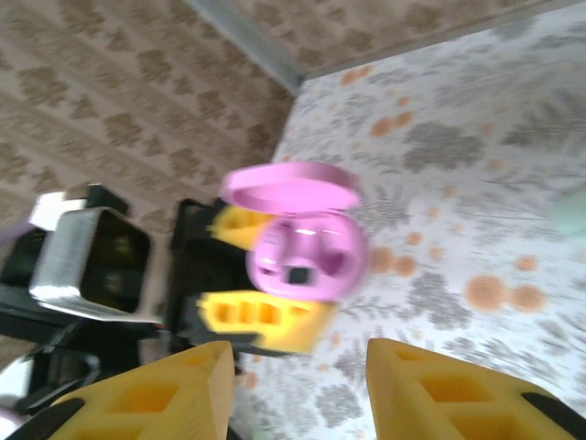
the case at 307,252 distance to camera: 154 millimetres.
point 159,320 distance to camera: 187 millimetres.
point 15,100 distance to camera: 567 millimetres.
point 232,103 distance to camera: 816 millimetres.
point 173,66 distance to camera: 722 millimetres.
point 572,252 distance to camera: 358 millimetres.
